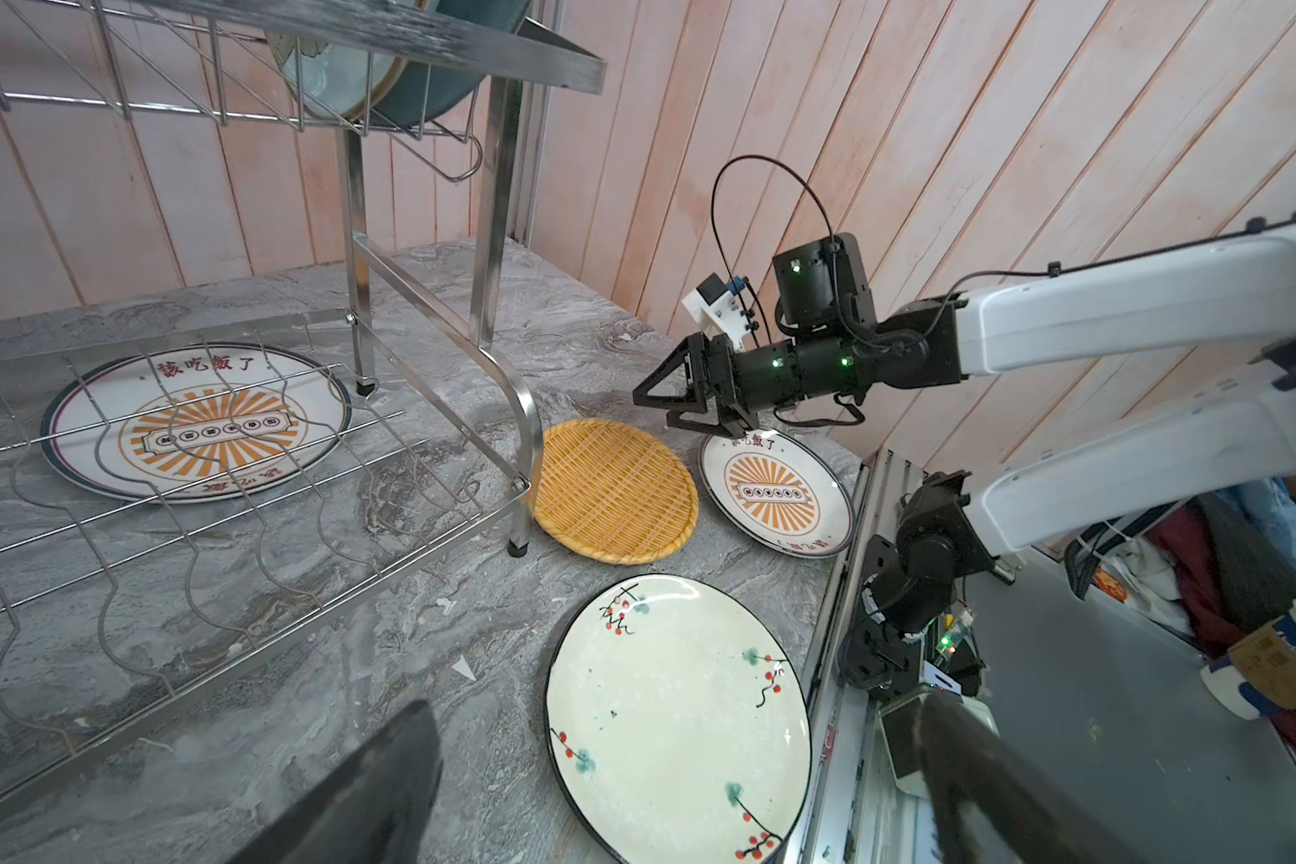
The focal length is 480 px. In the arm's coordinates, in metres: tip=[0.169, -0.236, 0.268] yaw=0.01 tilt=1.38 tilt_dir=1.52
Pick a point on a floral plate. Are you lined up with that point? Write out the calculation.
Floral plate: at (677, 718)
Where the gripper would land if lowered vertically: below the picture
Error right in the picture: about 0.082 m
Error up in the picture: about 0.120 m
Picture right, in the arm's axes = (cos(yaw), sin(yaw)) = (cos(0.01), sin(0.01)) = (1.000, 0.010)
Picture up, in the arm's axes = (-sin(yaw), cos(yaw)) = (-0.010, 1.000)
Move = error right * picture right + error up * picture up = 0.082 * (1.000, 0.010) + 0.120 * (-0.010, 1.000) = (0.081, 0.121) m
New position = tip + move = (0.169, -0.236) + (0.081, 0.121) = (0.250, -0.115) m
Distance to move = sqrt(0.081^2 + 0.121^2) = 0.146 m
Lined up (within 0.02 m)? 0.146 >= 0.02, so no
